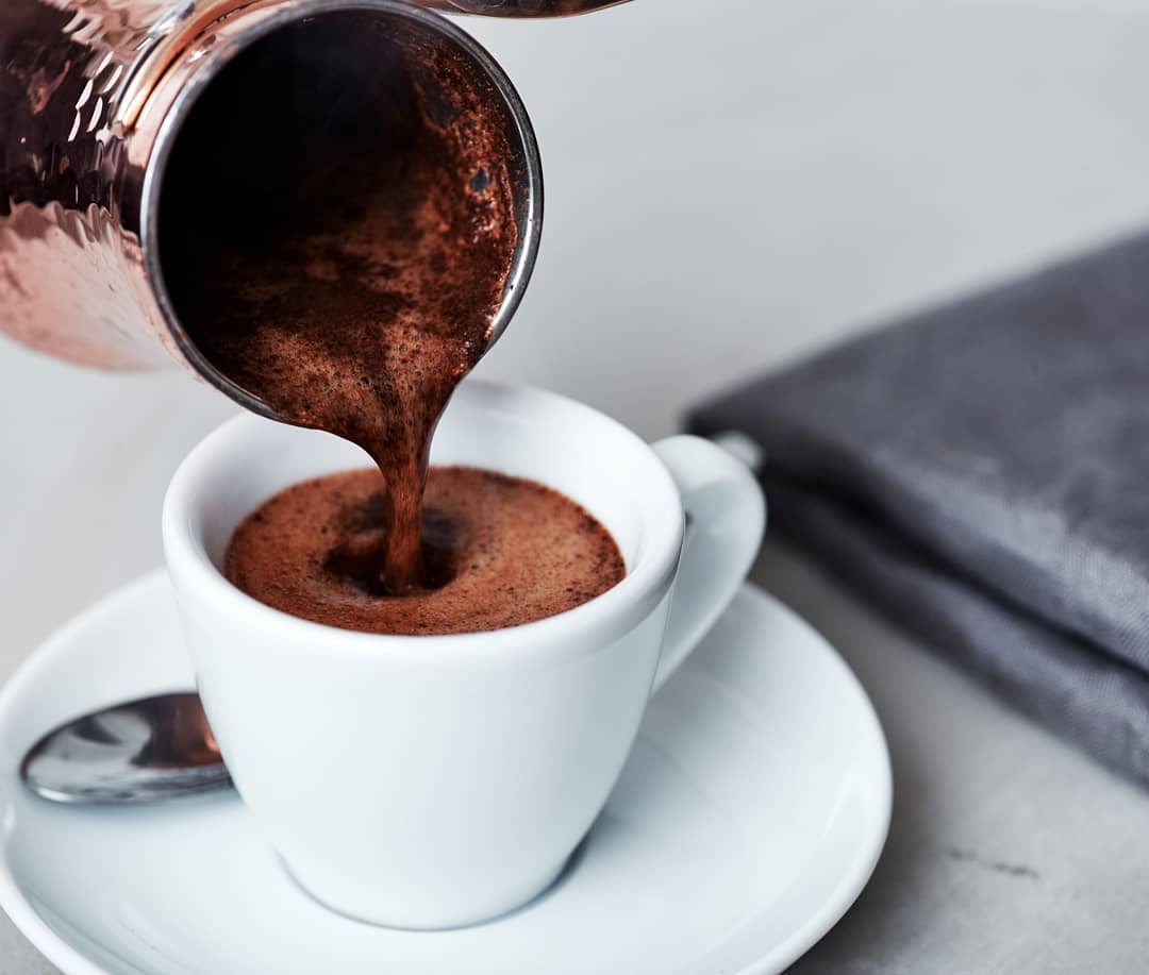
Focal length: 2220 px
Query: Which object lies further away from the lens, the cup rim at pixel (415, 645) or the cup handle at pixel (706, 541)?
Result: I think the cup handle.
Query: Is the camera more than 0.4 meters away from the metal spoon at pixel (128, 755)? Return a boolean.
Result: false
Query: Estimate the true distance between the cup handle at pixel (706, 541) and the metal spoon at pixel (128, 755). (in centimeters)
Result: Just about 8.4 centimeters.
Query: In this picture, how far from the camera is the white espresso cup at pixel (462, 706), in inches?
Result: About 10.2 inches.
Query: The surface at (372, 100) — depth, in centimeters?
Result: About 29.2 centimeters.
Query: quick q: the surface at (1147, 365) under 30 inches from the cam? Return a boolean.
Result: true
